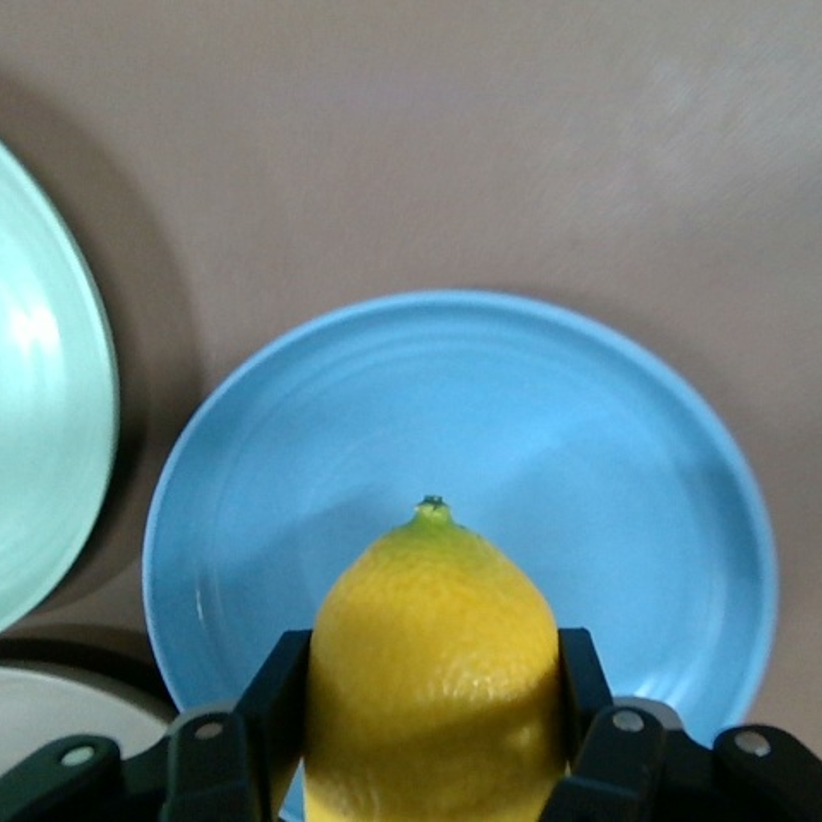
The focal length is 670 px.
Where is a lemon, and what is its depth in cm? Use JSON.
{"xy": [432, 723], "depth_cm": 12.3}
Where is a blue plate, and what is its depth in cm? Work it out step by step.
Pixel: (565, 446)
Edge pixels: (158, 488), (768, 528)
Apparent size = √((768 − 158)² + (528 − 488)²) = 611 px
Physical size ≈ 18.9 cm
Distance = focal length × physical size / apparent size = 670 × 18.9 / 611 = 20.7 cm
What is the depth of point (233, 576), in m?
0.226
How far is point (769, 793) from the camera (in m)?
0.093
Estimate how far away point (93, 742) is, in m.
0.107
